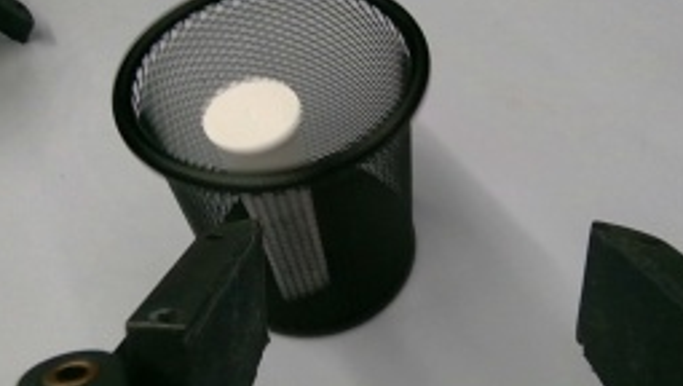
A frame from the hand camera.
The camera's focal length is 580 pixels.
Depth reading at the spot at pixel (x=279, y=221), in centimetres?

I'd estimate 15.9 centimeters.

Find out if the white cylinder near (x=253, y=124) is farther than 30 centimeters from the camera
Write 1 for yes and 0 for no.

0

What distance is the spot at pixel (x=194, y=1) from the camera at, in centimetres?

About 19.3 centimeters.

